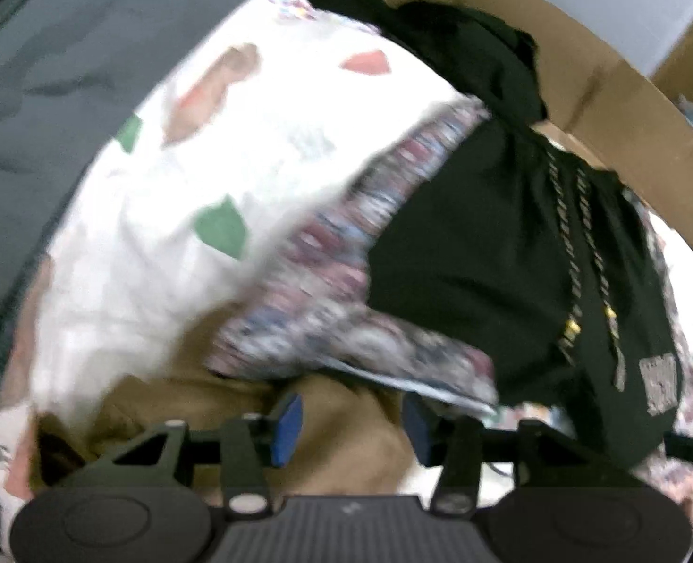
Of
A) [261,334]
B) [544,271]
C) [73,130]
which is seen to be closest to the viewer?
[261,334]

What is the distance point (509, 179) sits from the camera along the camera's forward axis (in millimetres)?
396

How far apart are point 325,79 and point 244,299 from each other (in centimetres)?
28.2

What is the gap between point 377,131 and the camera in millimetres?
386

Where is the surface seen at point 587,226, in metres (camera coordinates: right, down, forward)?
(0.335, -0.087, 0.407)

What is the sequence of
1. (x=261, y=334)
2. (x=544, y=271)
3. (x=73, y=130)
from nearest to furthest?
(x=261, y=334), (x=73, y=130), (x=544, y=271)

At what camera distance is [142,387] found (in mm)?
192

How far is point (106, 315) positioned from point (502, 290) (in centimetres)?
38.3

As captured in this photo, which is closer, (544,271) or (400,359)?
(400,359)

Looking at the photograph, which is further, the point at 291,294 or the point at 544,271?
the point at 544,271

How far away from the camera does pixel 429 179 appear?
0.367m

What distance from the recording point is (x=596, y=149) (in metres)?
0.535

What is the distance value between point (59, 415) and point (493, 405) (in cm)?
36.8

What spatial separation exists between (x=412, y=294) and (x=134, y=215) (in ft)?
0.942

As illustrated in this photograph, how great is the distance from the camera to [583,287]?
359 mm

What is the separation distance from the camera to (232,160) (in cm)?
35.5

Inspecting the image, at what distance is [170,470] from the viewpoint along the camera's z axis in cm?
6.5

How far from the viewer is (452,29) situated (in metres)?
0.424

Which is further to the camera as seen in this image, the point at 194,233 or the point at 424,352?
the point at 194,233

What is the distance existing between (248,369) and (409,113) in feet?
1.192

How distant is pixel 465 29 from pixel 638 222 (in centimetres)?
40.1

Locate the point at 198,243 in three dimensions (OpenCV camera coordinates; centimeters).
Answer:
(-13.9, -3.8, 30.9)

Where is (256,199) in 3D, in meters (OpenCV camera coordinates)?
(-0.090, -0.083, 0.341)
